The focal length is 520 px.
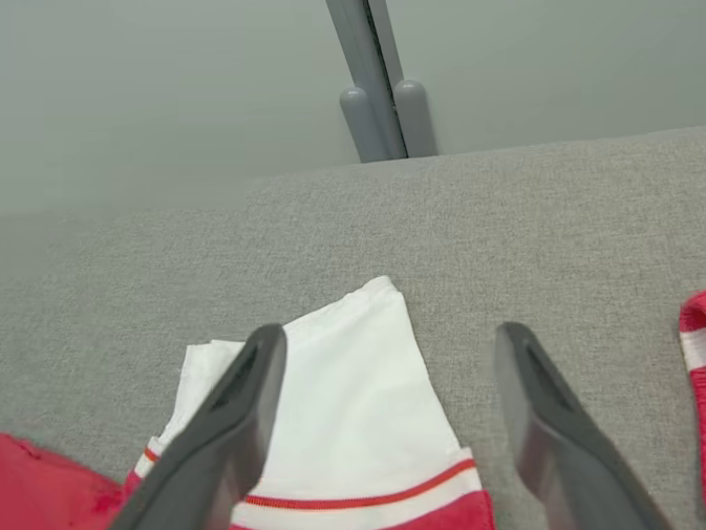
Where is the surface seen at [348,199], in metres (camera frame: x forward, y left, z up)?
(0.345, 0.003, 0.043)

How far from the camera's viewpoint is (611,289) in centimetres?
23.7

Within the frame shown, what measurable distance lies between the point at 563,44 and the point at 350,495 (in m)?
0.539

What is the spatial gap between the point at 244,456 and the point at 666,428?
0.583ft

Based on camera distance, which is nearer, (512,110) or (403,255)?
(403,255)

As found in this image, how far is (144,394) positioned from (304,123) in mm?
500

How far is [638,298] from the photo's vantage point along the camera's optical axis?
9.06 inches

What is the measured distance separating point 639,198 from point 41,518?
33.3 centimetres

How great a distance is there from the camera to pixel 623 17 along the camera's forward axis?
1.729 ft

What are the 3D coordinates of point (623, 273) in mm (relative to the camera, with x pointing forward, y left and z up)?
(242, -130, -4)

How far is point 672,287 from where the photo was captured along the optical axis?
22.9 centimetres

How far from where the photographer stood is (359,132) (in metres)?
0.679

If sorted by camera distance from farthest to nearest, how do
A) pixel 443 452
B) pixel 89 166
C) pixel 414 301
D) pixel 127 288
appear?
pixel 89 166, pixel 127 288, pixel 414 301, pixel 443 452

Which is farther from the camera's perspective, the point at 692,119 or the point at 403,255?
the point at 692,119

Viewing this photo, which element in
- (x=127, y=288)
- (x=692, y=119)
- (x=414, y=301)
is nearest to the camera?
(x=414, y=301)

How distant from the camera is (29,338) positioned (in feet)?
1.135

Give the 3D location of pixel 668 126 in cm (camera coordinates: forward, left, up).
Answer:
(60.8, -38.0, 16.7)

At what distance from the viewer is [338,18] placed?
0.591 metres

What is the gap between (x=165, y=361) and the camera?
289 mm

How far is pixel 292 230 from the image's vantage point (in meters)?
0.337

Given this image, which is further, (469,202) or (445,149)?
(445,149)

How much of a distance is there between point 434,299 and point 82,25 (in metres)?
0.614

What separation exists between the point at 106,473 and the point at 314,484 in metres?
0.113
